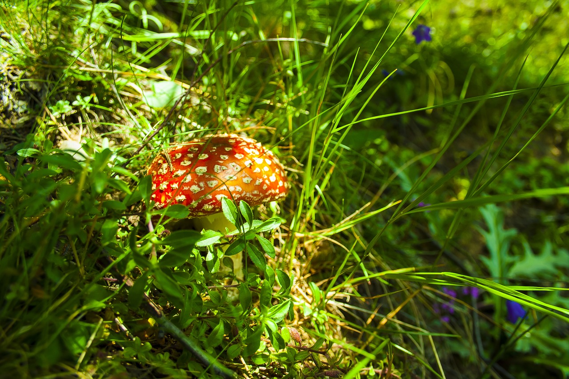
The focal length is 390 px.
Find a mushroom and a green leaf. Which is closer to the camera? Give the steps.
Mushroom: at (216, 179), depth ≈ 32.6 cm
Green leaf: at (182, 239), depth ≈ 25.7 cm
Compare the depths: 25.7 < 32.6
Closer to the camera: green leaf
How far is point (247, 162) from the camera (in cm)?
34.4
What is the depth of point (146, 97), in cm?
44.4
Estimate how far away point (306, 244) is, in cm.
42.7
